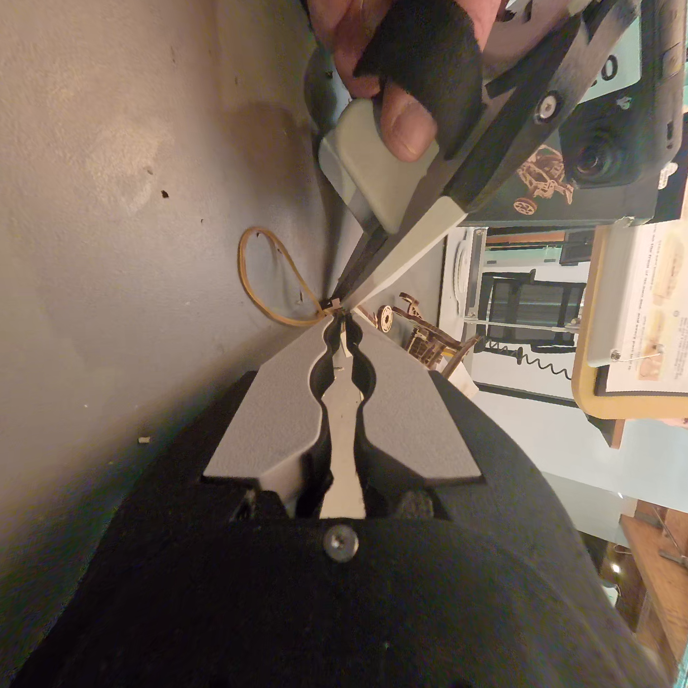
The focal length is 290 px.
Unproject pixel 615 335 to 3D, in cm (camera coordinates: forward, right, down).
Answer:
(29.6, 27.8, -0.8)

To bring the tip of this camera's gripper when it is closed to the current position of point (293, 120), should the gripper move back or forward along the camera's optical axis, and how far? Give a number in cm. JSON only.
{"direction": "back", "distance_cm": 2.9}

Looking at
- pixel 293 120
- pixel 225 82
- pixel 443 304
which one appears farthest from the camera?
pixel 443 304

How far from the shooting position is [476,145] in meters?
0.104

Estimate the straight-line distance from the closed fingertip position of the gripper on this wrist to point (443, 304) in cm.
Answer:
25.5

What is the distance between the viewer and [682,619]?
3880mm

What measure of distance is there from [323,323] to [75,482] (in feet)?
0.290

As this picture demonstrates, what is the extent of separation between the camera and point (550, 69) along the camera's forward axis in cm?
9.1

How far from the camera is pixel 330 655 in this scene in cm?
3.8

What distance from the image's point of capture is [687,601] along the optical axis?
4063mm

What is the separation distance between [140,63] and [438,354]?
21.6cm

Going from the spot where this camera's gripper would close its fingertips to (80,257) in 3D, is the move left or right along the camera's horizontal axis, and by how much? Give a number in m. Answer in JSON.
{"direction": "left", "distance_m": 0.065}

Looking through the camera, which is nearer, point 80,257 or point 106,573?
point 106,573

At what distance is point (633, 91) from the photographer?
12.8 centimetres

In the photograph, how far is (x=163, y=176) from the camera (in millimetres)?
84

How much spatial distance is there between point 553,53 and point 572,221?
245 millimetres

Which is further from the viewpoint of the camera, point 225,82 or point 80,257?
point 225,82

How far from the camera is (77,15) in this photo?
65 millimetres

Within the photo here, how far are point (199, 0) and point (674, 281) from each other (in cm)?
48.4

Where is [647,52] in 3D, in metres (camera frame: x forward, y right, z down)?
(0.118, 0.124, -0.119)

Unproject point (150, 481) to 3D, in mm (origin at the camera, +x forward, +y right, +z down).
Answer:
(62, -42, 30)

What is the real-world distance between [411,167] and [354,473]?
193 mm

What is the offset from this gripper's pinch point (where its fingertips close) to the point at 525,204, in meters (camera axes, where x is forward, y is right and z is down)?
(0.132, 0.179, -0.122)

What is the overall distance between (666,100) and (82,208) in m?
0.225

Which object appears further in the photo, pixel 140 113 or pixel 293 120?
pixel 293 120

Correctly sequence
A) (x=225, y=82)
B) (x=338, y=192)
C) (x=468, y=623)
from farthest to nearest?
(x=338, y=192) → (x=225, y=82) → (x=468, y=623)

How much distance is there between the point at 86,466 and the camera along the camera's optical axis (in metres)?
0.076
